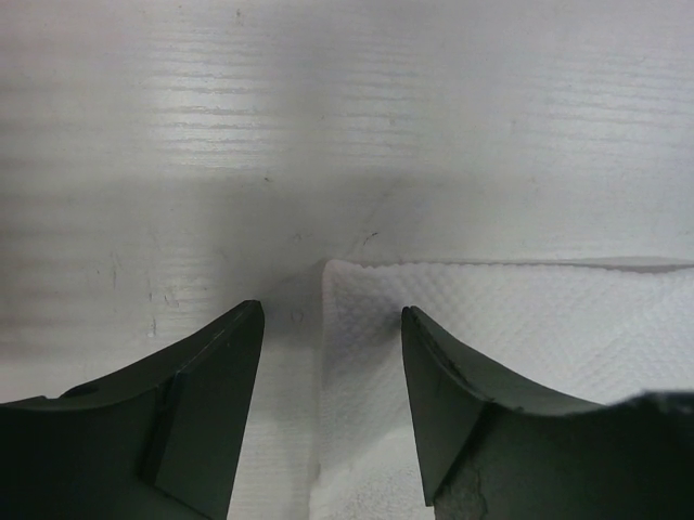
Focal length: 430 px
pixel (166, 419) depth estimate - 7 centimetres
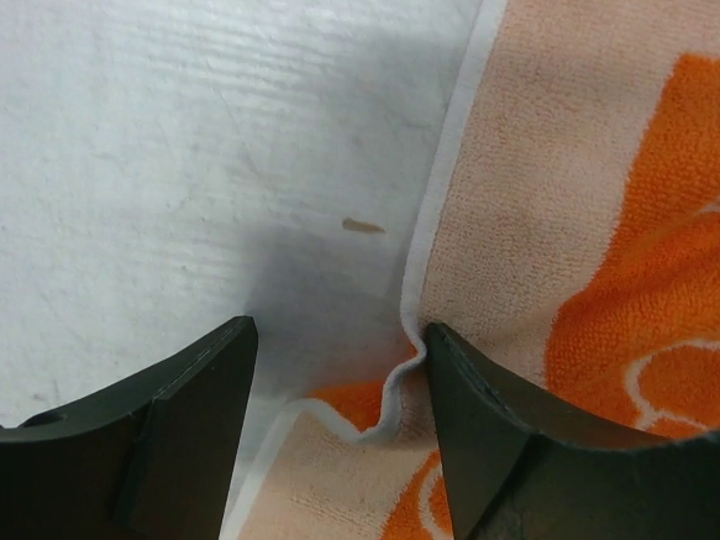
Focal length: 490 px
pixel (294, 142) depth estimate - 13 centimetres
